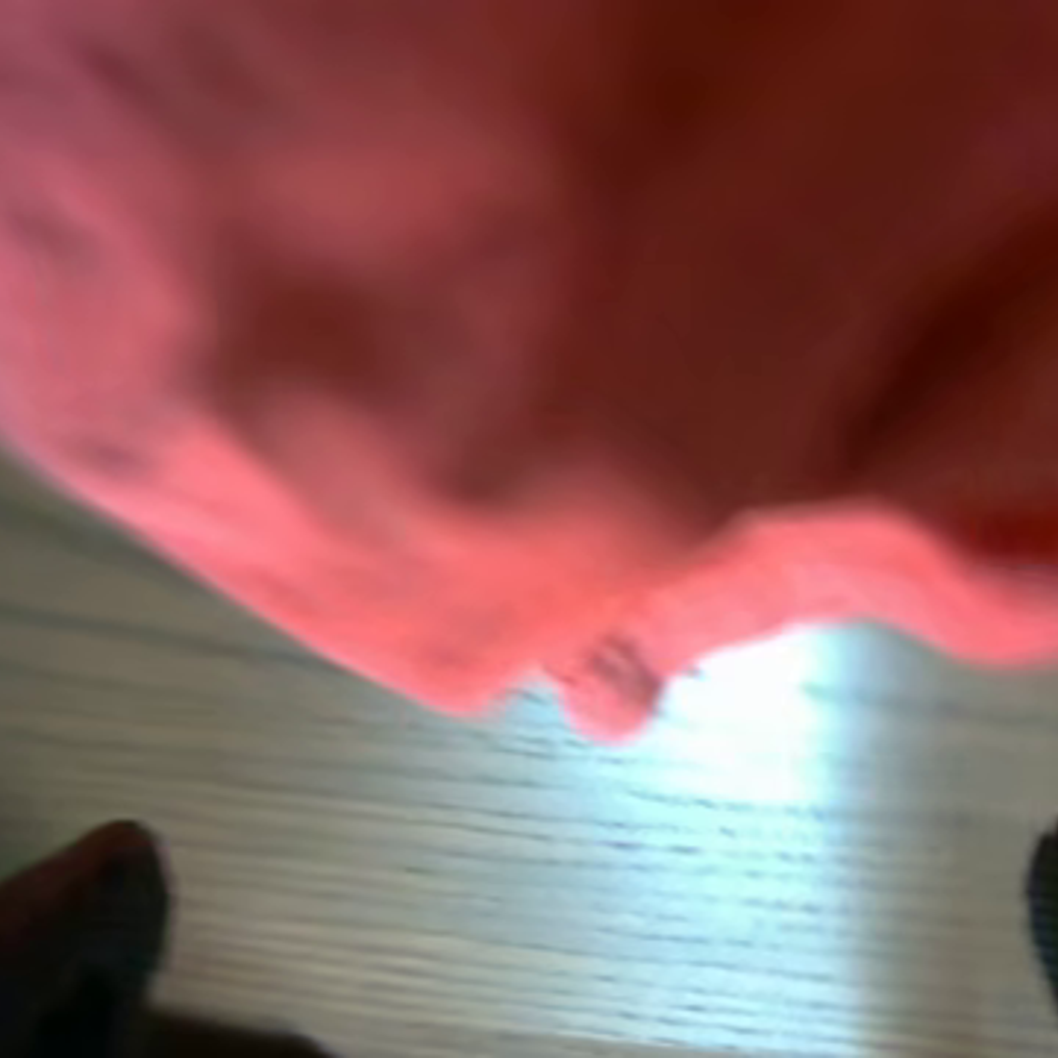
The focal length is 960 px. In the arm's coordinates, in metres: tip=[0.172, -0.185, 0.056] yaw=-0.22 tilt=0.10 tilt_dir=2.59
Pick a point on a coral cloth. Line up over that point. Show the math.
Coral cloth: at (598, 333)
Going straight down, the gripper lands at: (636, 577)
Gap right in the picture ≈ -0.007 m
Gap up in the picture ≈ 0.038 m
Picture right, in the arm's axes = (cos(yaw), sin(yaw)) = (cos(-0.22), sin(-0.22)) = (0.976, -0.218)
Picture up, in the arm's axes = (-sin(yaw), cos(yaw)) = (0.218, 0.976)
Move = gap right × picture right + gap up × picture up = -0.007 × (0.976, -0.218) + 0.038 × (0.218, 0.976) = (0.001, 0.039) m
Goal = tip + move = (0.172, -0.185) + (0.001, 0.039) = (0.173, -0.146) m
Length of the move = √(0.001² + 0.039²) = 0.039 m
Lined up before the move (within 0.02 m)? 0.039 ≥ 0.02, so no
